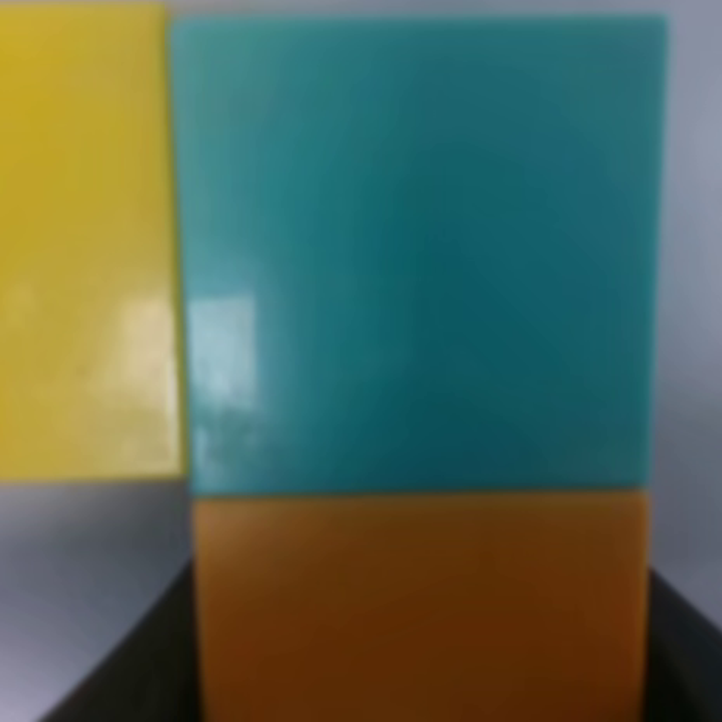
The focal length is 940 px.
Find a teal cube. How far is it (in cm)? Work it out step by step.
Pixel: (418, 249)
Edges: (180, 256), (654, 256)
Size in pixels = 654 - 180 = 474 px
Actual size ≈ 4.4 cm
Depth = focal length × actual size / size in pixels = 940 × 4.4 / 474 = 8.7 cm
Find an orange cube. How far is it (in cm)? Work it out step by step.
Pixel: (418, 598)
Edges: (197, 605), (646, 605)
Size in pixels = 646 - 197 = 449 px
Actual size ≈ 4.5 cm
Depth = focal length × actual size / size in pixels = 940 × 4.5 / 449 = 9.4 cm
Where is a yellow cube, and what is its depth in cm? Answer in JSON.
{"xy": [16, 241], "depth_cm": 8.9}
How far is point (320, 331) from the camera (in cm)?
9.0
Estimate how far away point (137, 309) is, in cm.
9.0
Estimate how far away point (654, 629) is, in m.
0.107
